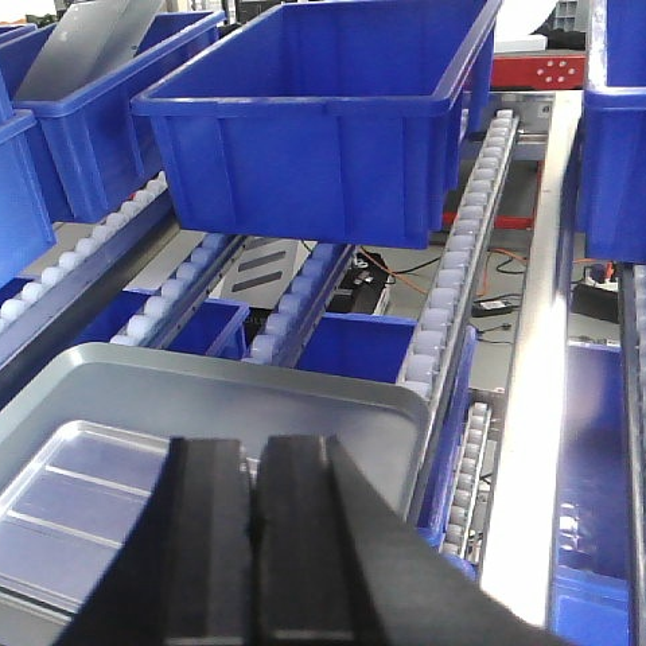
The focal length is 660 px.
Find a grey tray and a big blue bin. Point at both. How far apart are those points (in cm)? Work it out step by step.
Grey tray: at (158, 393), depth ≈ 57.1 cm
Big blue bin: at (310, 128), depth ≈ 68.7 cm
Gap in the image plane ≈ 29.7 cm
Depth gap = 68.7 − 57.1 = 11.6 cm
Distance = √(gap in the image plane² + depth gap²) = √(29.7² + 11.6²) = 31.9 cm
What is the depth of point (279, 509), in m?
0.095
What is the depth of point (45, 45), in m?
0.986
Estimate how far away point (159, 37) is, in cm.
116.0
